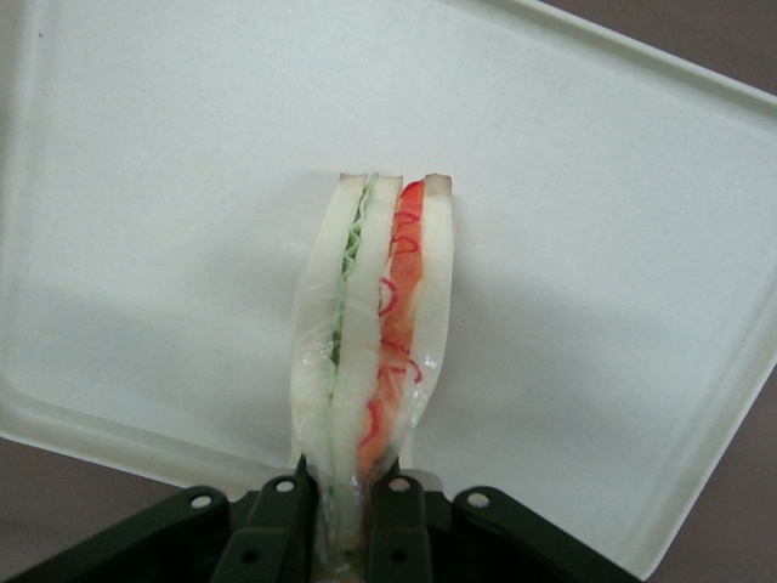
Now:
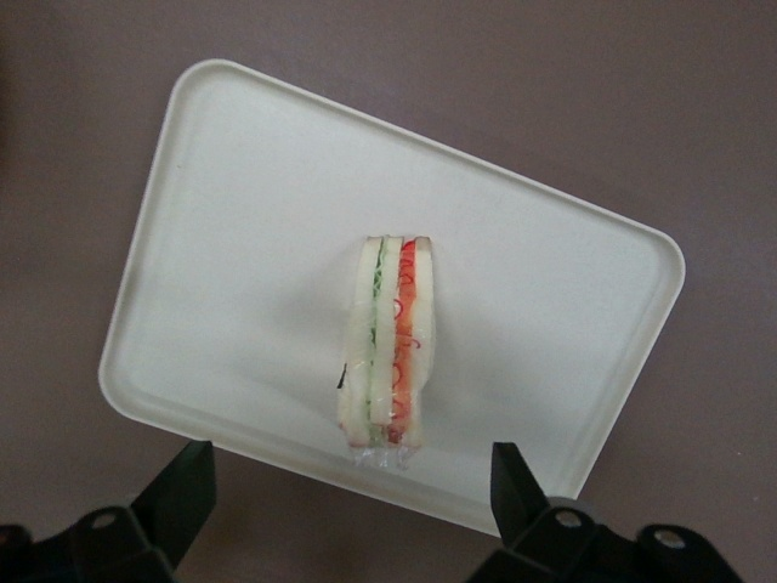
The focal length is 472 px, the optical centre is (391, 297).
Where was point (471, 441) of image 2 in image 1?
[519, 457]
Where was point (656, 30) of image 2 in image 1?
out of view
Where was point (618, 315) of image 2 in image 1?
[750, 264]
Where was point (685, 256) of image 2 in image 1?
out of view
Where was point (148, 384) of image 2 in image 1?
[36, 386]
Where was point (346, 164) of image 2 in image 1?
[316, 24]
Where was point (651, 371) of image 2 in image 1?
out of view
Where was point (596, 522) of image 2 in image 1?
on the gripper
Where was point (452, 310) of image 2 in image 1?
[490, 262]
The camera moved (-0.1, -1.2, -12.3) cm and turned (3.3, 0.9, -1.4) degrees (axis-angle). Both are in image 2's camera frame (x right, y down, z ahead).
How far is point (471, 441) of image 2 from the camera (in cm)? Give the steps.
In image 1: (519, 457)
Lens distortion: small
Without the rotation = (519, 457) rotated by (-3.3, -0.9, 1.4) degrees = (509, 490)
Disparity in y = 490 − 441 = 49 px
Pixels from centre = 490 − 297 = 193 px
Depth = (focal length × move down − pixels from centre × move ahead) ÷ disparity = (472 × (-1.2) − 193 × (-12.3)) ÷ 49 = (-566.4 − (-2373.9)) ÷ 49 = 1807.5 ÷ 49 = 36.9 cm
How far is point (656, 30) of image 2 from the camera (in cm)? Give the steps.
In image 1: out of view, so can't triangulate
Depth by eye ≈ 31.1 cm
